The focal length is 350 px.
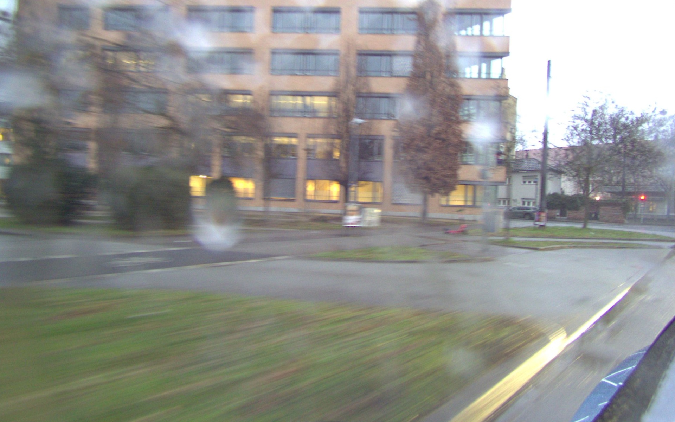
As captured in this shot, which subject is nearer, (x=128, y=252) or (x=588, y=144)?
(x=128, y=252)

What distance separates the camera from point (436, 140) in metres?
20.6

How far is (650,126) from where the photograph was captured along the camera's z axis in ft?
66.8

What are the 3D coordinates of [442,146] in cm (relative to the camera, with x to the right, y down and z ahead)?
(675, -358, 2149)

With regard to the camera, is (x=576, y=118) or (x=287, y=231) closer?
(x=287, y=231)

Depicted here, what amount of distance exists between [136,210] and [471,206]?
25.7m

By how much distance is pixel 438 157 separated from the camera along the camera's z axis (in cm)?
2058

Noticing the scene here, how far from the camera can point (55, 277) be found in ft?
18.8

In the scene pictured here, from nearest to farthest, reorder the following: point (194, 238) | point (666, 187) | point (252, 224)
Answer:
point (194, 238) < point (252, 224) < point (666, 187)

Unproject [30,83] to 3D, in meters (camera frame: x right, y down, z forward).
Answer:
(-3.59, -1.41, 4.14)

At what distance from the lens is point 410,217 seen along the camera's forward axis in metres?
26.8

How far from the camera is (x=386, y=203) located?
29.8 meters

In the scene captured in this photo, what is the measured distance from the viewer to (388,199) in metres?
29.8

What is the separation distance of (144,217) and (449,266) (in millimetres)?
10038

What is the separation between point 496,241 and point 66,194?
15.3 m

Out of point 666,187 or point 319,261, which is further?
point 666,187

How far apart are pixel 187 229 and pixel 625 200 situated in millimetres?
48604

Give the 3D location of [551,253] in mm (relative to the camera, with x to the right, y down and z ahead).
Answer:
(6981, 1418, 11157)

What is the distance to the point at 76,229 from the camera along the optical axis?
10.8 m

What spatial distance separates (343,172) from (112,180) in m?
13.8

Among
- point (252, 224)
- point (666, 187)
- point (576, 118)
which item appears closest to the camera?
point (252, 224)

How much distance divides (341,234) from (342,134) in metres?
6.85

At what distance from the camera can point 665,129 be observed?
19534 mm
